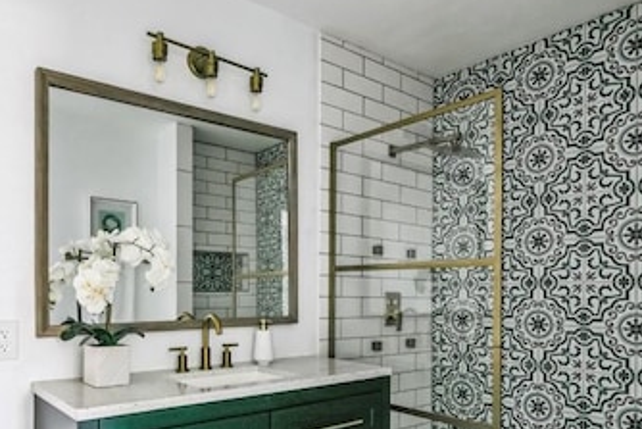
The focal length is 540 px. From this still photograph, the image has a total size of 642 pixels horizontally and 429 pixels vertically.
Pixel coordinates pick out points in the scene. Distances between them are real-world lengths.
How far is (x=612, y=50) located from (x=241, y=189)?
180cm

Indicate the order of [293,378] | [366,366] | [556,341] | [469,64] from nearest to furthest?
[293,378] → [366,366] → [556,341] → [469,64]

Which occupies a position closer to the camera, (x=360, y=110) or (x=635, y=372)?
(x=635, y=372)

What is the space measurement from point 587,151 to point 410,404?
1448mm

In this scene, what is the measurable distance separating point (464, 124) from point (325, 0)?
85 cm

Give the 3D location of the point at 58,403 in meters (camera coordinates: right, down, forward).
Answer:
(-0.76, 0.55, 1.45)

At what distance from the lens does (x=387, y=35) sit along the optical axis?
2904 millimetres

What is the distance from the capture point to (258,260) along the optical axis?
2.43 meters

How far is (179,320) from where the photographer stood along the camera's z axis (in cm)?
209

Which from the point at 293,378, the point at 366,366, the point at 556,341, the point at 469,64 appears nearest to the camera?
the point at 293,378

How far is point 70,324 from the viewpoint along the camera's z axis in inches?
68.8

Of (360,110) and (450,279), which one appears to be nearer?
(450,279)

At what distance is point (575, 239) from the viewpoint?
8.88 feet

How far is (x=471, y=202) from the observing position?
226cm

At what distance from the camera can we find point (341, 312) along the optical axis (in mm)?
2691

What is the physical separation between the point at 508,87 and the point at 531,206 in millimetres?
670

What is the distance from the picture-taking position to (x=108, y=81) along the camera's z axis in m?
2.04

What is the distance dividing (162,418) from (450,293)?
132cm

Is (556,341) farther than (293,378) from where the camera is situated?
Yes

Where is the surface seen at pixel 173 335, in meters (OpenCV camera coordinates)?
(-0.60, 0.49, 2.09)

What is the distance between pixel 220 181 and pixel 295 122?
1.77 feet

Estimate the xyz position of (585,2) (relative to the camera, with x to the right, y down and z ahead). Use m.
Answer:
(1.14, -0.90, 2.64)

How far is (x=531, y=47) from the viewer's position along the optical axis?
3.02 m
